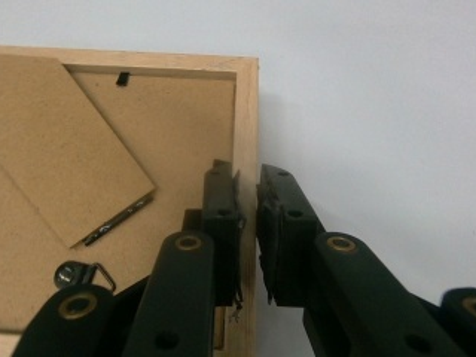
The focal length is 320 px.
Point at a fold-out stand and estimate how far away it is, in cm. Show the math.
Pixel: (58, 145)
Edge pixels: (9, 174), (96, 107)
Span in the image = √((96 - 9)² + (174 - 107)²) = 110 px
Physical span ≈ 3.4 cm
Distance from the camera = focal length × physical span / span in the image = 320 × 3.4 / 110 = 9.9 cm
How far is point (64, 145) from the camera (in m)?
0.102
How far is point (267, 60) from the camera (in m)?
0.175
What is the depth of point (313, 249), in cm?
7.0
